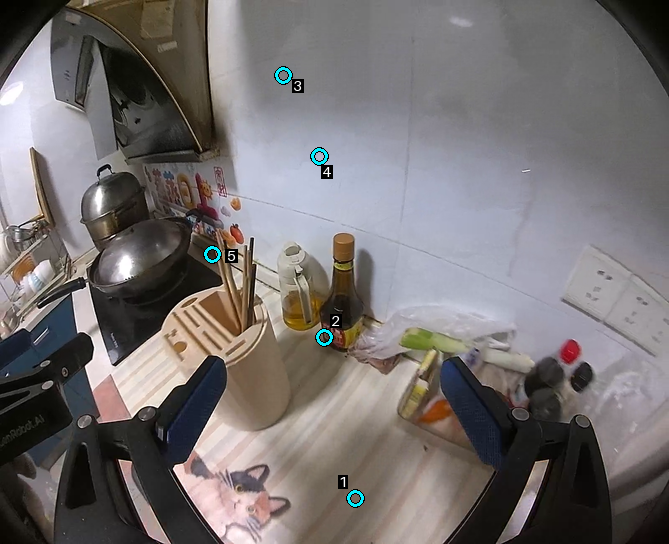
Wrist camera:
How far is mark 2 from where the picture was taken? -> approx. 51.6 cm
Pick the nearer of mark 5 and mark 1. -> mark 1
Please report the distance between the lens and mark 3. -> approx. 31.5 cm
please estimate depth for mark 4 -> approx. 37.9 cm
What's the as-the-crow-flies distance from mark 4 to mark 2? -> approx. 34.1 cm
